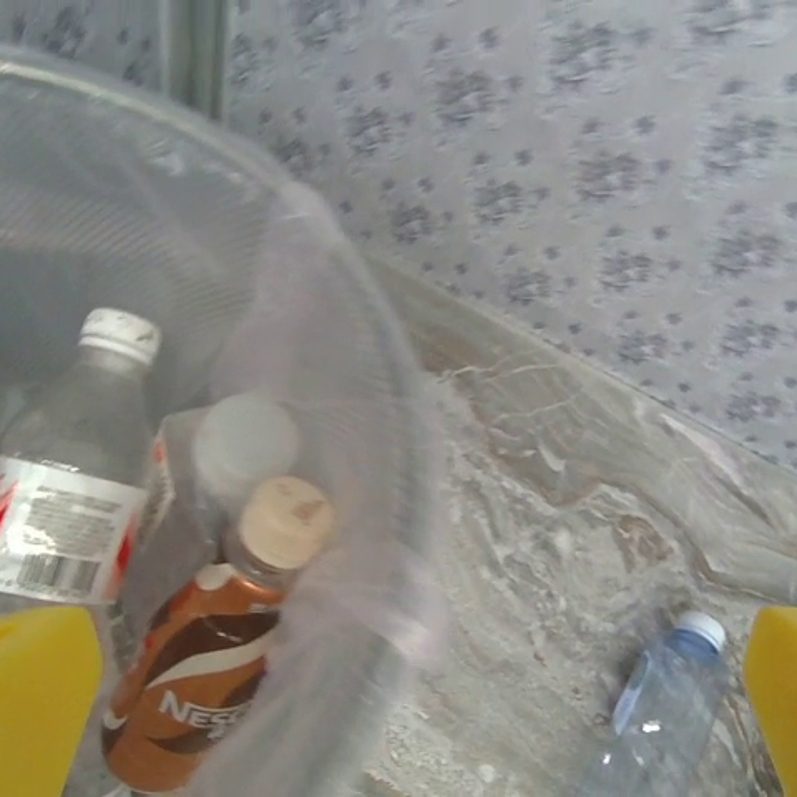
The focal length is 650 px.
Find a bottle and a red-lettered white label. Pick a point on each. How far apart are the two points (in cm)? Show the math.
Bottle: at (195, 676), depth ≈ 25.2 cm
Red-lettered white label: at (47, 532), depth ≈ 24.7 cm
Gap across the image ≈ 7.9 cm
Depth gap = 25.2 − 24.7 = 0.5 cm
Distance = √(gap across the image² + depth gap²) = √(7.9² + 0.5²) = 7.9 cm
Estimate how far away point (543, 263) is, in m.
0.55
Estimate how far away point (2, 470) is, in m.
0.25
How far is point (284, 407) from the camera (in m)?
0.25
